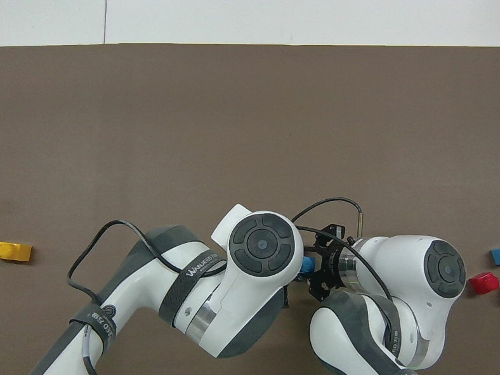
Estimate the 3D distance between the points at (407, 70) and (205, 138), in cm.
43.4
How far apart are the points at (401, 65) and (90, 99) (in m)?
0.64
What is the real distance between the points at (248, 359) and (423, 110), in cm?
60.6
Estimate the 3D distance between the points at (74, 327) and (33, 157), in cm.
60.1
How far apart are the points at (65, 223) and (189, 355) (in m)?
0.35
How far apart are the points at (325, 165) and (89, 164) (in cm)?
47.6
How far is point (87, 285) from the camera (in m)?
0.84
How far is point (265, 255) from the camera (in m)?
0.45
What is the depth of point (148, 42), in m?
0.90
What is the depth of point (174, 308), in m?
0.48
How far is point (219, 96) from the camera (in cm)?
88.9
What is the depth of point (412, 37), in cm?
90.3
